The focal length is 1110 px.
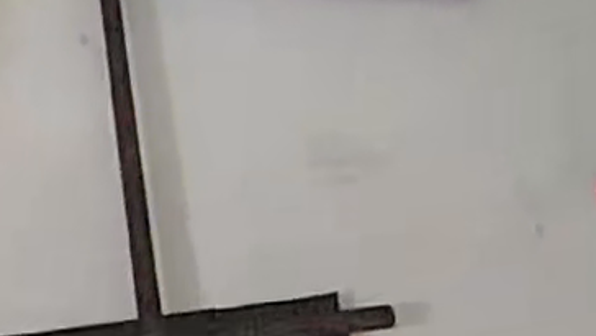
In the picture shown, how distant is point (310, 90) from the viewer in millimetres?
490

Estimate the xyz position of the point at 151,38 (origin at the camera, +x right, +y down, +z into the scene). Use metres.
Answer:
(-0.067, -0.059, 0.500)

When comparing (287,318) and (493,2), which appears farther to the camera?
(493,2)

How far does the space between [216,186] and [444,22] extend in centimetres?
13.2

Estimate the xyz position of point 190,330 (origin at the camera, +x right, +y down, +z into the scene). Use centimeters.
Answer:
(-4.0, 6.1, 41.6)

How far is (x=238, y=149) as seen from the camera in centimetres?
47.7

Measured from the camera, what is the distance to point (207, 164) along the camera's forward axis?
47.2 centimetres

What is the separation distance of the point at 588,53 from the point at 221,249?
7.78 inches

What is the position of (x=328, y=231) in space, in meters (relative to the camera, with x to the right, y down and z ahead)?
(0.012, 0.026, 0.458)

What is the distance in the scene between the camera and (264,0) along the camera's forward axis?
0.52 metres

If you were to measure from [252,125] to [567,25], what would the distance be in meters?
0.16

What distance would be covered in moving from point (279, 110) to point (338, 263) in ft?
0.25

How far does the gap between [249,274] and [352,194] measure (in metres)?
0.06

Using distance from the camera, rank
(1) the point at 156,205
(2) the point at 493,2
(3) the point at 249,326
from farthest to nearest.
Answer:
(2) the point at 493,2 > (1) the point at 156,205 > (3) the point at 249,326

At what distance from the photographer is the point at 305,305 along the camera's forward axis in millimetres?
435

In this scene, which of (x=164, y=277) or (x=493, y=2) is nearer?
(x=164, y=277)

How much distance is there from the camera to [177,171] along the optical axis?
470 mm

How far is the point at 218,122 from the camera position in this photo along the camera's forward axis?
48.3cm

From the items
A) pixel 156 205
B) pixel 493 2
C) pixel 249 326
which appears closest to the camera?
pixel 249 326

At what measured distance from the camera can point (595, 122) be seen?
1.648 feet

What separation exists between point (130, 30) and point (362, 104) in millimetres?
111

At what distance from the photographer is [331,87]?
491mm
